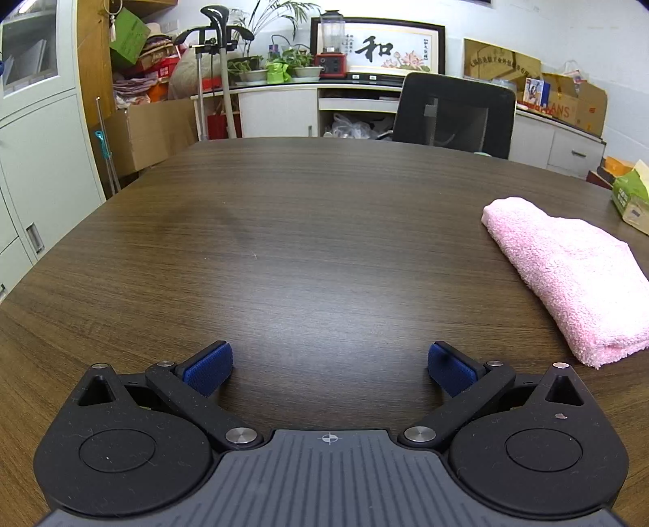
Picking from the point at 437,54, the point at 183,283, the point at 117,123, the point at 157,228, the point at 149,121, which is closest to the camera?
the point at 183,283

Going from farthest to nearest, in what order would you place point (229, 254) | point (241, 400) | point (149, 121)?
point (149, 121) > point (229, 254) > point (241, 400)

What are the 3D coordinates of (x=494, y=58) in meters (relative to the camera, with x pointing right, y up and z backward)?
(1.049, 1.386, -1.362)

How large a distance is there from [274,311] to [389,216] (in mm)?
150

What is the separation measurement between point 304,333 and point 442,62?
201.6 cm

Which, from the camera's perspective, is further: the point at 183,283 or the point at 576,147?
the point at 576,147

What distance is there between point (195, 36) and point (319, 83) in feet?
3.753

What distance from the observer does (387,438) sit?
0.200 ft

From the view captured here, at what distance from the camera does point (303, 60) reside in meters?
1.320

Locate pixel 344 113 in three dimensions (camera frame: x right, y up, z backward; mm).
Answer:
(67, 835, -1417)

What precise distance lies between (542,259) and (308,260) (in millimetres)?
170

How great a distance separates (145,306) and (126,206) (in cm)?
21.4

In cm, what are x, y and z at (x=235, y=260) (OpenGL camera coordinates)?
(-7.1, 1.0, -21.9)

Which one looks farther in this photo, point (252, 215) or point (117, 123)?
point (117, 123)

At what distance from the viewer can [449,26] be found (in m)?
1.327

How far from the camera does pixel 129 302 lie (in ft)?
0.591

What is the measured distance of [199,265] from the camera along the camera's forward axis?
21.4cm

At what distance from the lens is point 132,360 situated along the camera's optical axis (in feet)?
0.470

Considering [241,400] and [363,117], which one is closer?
[241,400]

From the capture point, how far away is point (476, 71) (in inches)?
57.16

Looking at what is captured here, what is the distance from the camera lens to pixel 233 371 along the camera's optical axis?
0.474 ft

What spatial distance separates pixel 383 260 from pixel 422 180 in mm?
184

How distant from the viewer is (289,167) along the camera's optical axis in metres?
0.382
